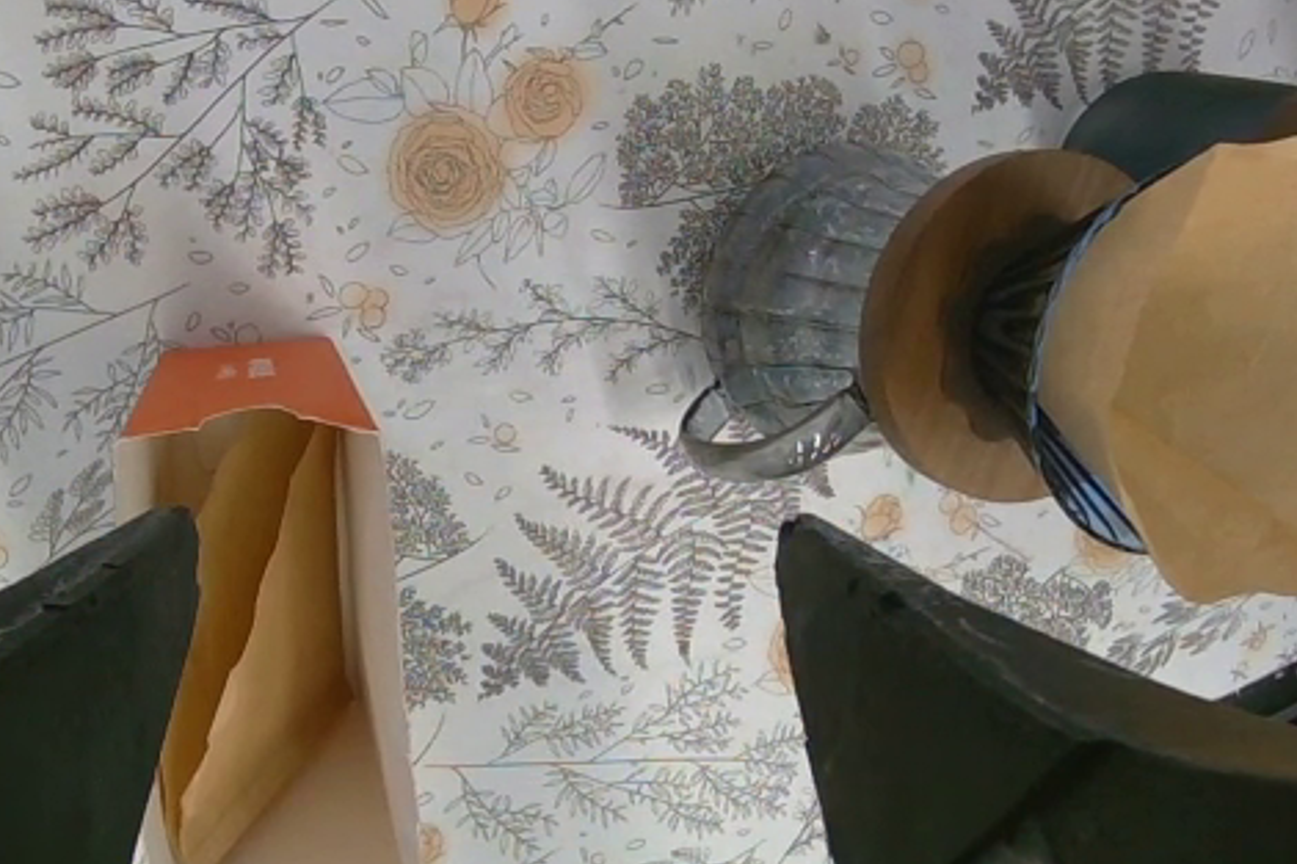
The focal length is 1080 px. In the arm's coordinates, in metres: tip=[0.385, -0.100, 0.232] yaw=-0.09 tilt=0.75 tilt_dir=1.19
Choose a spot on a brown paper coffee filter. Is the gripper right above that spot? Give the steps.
Brown paper coffee filter: pixel (1212, 324)
Going straight down, the gripper lands at: (373, 419)
Offset right in the picture ~ 0.158 m
Offset up in the picture ~ 0.026 m
Picture right, in the arm's axes = (cos(yaw), sin(yaw)) = (cos(-0.09), sin(-0.09)) = (0.996, -0.090)
Picture up, in the arm's axes = (-sin(yaw), cos(yaw)) = (0.090, 0.996)
Move = offset right * picture right + offset up * picture up = 0.158 * (0.996, -0.090) + 0.026 * (0.090, 0.996) = (0.160, 0.012) m
New position = tip + move = (0.385, -0.100) + (0.160, 0.012) = (0.545, -0.088) m
Length of the move = sqrt(0.160**2 + 0.012**2) = 0.160 m
Lined up (within 0.02 m)? 0.160 >= 0.02, so no
